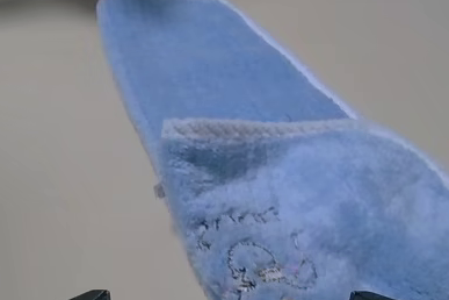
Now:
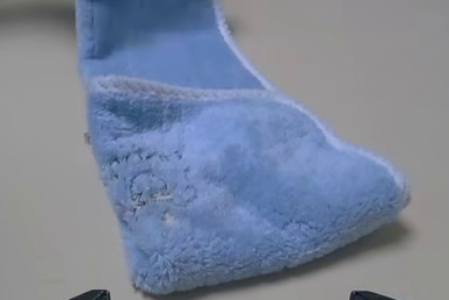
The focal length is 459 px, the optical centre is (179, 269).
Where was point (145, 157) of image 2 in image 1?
moved
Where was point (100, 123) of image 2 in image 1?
moved
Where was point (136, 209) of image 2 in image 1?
moved
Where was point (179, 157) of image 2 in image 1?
moved
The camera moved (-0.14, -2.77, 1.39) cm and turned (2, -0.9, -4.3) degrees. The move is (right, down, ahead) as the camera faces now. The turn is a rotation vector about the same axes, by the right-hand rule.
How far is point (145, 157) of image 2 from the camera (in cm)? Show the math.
Match in image 1: it moved, so can't triangulate
Depth by eye ~ 24.2 cm
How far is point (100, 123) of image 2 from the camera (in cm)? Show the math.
Match in image 1: it moved, so can't triangulate
Depth by eye ~ 25.6 cm
